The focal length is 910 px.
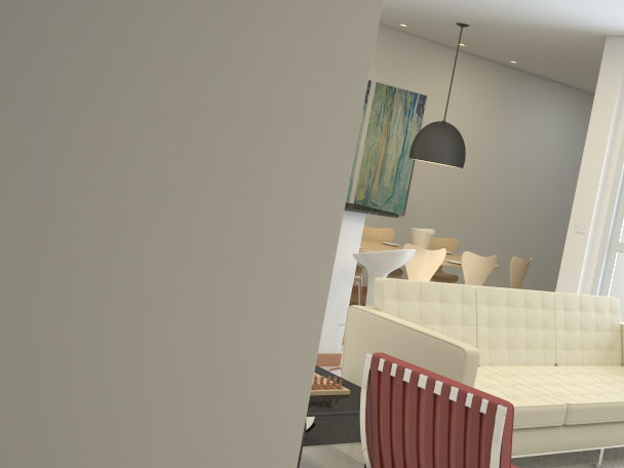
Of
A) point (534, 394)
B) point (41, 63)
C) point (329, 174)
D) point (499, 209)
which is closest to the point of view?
point (41, 63)

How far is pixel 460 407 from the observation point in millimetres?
3256

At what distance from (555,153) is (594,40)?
399 cm

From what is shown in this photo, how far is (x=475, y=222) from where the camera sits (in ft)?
39.5

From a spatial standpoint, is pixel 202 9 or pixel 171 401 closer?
pixel 202 9

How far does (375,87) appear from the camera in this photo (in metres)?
10.6

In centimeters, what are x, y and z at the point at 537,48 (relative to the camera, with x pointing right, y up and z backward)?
(254, 209, -1007)

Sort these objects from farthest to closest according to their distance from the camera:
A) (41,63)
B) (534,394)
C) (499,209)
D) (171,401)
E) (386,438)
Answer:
1. (499,209)
2. (534,394)
3. (386,438)
4. (171,401)
5. (41,63)

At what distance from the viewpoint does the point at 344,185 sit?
205 centimetres

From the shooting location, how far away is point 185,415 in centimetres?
191

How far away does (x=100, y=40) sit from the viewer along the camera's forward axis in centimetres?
167

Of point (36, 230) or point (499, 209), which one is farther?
point (499, 209)

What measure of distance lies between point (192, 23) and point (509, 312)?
441 cm

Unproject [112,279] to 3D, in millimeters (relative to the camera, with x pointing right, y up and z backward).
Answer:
(-378, -87, -1765)

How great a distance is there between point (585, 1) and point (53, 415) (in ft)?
21.6

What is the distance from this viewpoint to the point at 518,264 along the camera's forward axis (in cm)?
943

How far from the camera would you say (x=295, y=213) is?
1.98 metres

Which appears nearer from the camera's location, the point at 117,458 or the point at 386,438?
the point at 117,458

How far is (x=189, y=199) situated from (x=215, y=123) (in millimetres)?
160

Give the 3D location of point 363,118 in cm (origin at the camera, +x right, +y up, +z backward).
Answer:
(61, 135, -1061)

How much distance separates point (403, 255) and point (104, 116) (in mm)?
4802

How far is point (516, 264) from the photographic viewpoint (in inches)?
371

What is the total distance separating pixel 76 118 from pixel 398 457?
7.62 ft
